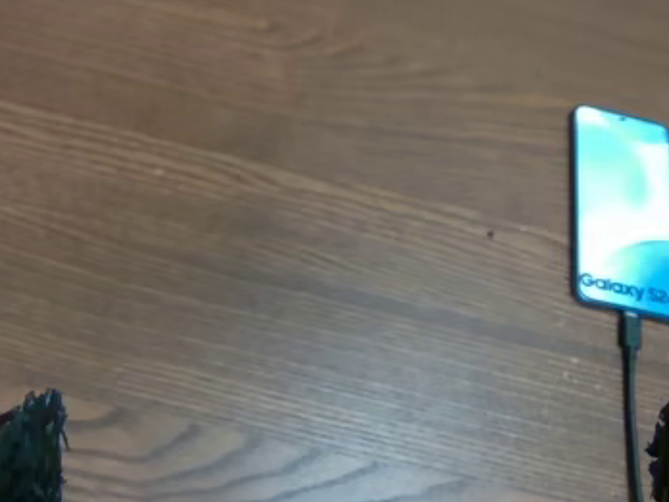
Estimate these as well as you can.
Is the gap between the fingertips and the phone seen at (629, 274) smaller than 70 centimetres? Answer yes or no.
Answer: Yes.
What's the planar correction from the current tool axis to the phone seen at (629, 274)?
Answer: 16.6 centimetres right / 13.2 centimetres down.
